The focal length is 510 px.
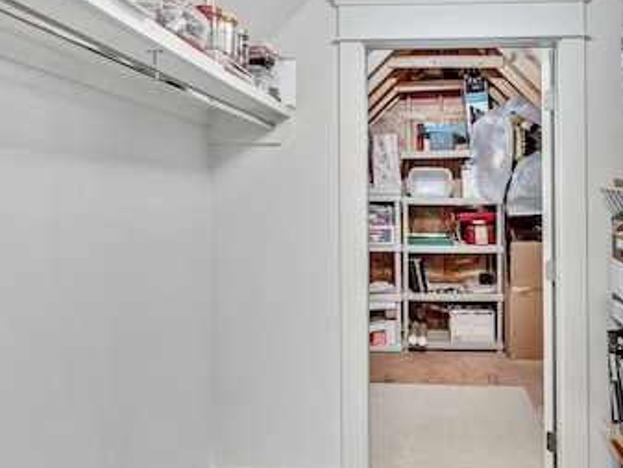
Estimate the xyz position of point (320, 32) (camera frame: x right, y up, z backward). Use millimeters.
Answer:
(48, 777, -1987)

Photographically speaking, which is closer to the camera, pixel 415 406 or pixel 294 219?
pixel 294 219

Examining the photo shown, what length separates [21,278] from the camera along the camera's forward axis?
1.17 m

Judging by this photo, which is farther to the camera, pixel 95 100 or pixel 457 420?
pixel 457 420

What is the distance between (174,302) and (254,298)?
13.9 inches

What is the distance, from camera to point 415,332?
4.33 m

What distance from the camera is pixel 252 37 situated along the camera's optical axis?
1.90 meters

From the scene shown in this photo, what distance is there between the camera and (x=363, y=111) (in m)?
1.97

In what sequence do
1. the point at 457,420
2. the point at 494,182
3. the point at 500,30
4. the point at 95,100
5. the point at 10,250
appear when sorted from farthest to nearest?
the point at 494,182
the point at 457,420
the point at 500,30
the point at 95,100
the point at 10,250

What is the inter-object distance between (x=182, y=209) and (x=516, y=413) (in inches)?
88.2

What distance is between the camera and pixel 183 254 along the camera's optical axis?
74.0 inches

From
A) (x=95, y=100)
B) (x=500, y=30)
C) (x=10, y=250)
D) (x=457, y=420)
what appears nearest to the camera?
(x=10, y=250)

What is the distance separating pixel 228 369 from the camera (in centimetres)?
211

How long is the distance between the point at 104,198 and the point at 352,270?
912mm

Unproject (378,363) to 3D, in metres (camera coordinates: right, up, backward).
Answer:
(0.54, -1.00, -3.95)

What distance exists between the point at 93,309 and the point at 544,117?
172cm

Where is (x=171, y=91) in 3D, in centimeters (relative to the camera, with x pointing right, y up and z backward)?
(-40, 42, -160)

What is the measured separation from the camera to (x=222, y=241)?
6.91 feet

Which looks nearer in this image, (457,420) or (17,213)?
(17,213)

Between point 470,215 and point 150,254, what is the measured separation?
3.11 meters

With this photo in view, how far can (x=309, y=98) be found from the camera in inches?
79.0

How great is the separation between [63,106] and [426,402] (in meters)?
2.62

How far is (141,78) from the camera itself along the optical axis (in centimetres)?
140
